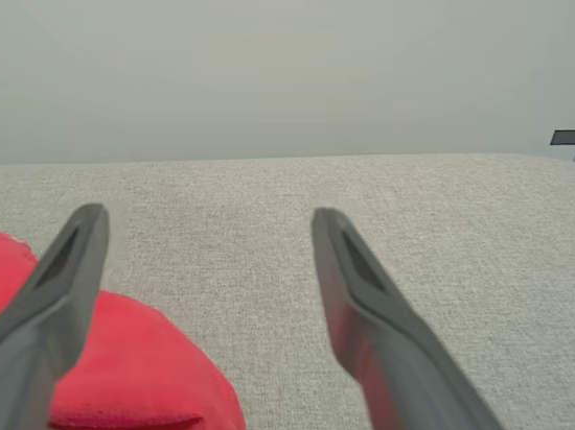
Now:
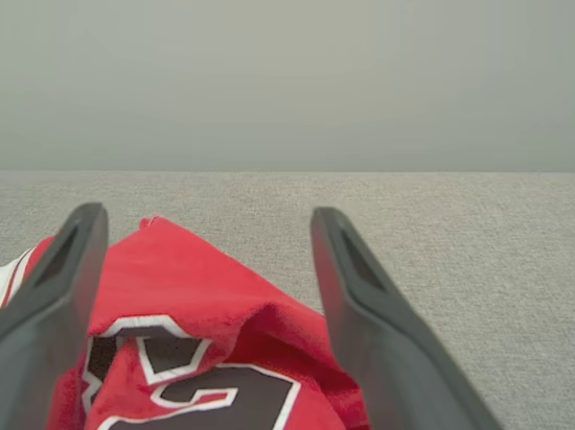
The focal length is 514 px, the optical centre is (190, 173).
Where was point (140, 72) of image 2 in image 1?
[42, 59]
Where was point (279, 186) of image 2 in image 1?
[178, 175]
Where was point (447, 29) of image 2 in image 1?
[351, 13]
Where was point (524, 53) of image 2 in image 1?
[424, 36]
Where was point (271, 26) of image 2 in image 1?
[176, 10]
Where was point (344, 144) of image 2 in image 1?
[256, 130]
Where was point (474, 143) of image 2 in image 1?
[380, 126]
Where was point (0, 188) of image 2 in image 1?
out of view
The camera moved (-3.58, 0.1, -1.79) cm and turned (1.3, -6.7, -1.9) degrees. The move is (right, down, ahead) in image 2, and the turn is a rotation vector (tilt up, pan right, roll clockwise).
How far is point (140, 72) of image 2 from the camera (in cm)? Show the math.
In image 1: (42, 59)
Lens distortion: small
Without the rotation = (42, 59) rotated by (-1.3, 6.7, 1.9) degrees = (109, 70)
Shift in x = 109 - 140 = -31 px
Pixels from centre = 109 - 190 = -81 px
Depth = (focal length × move right - pixels from centre × move ahead) / shift = (514 × (-3.58) - (-81) × (-1.79)) / (-31) = (-1840.12 - 144.99) / (-31) = -1985.11 / (-31) = 64.0 cm
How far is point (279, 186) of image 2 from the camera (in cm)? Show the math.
In image 1: (178, 175)
Lens distortion: small
Without the rotation = (178, 175) rotated by (-1.3, 6.7, 1.9) degrees = (238, 187)
Shift in x = 238 - 279 = -41 px
Pixels from centre = 238 - 190 = 48 px
Depth = (focal length × move right - pixels from centre × move ahead) / shift = (514 × (-3.58) - 48 × (-1.79)) / (-41) = (-1840.12 - (-85.92)) / (-41) = -1754.2 / (-41) = 42.8 cm
